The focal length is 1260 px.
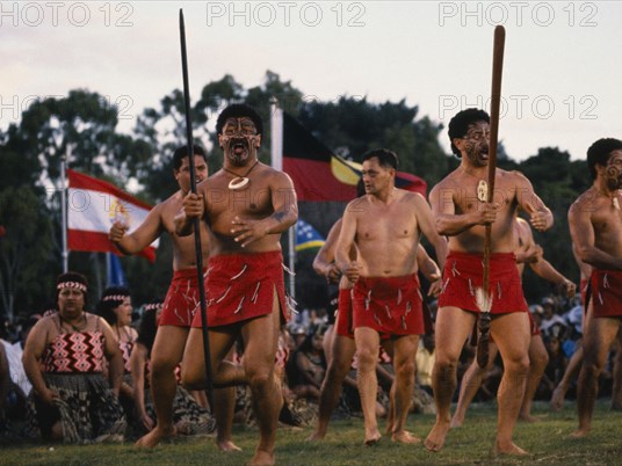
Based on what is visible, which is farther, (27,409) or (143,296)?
(143,296)

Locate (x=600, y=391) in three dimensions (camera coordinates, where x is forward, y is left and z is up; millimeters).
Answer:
(18095, -4152, -2272)

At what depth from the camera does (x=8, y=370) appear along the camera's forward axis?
12.9m

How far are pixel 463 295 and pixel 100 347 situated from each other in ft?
15.9

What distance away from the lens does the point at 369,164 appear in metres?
10.8

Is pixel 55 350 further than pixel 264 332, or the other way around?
pixel 55 350

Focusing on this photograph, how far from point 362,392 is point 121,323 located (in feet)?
14.4

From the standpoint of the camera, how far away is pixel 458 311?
28.7ft

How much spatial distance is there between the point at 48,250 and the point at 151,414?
4378 centimetres

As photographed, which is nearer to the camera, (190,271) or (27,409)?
(190,271)

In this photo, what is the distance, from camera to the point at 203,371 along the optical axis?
27.1ft

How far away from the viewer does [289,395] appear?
45.2 feet

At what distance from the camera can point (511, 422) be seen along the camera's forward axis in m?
8.69

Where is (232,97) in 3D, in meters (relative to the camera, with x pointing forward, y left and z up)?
(55.78, 3.45, 5.96)

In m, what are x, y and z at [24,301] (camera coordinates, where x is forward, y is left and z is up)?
(57.47, 12.98, -3.13)

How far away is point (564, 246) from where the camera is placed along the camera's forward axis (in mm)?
41596

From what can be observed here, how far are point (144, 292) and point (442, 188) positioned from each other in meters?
47.5

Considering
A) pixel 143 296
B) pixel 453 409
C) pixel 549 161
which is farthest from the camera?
pixel 143 296

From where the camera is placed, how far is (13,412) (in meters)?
14.6

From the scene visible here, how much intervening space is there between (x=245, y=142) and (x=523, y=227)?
5.01 meters

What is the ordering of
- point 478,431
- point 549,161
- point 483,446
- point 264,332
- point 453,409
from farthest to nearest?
point 549,161
point 453,409
point 478,431
point 483,446
point 264,332

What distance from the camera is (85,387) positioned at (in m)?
12.3

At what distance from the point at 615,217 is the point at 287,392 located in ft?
15.4
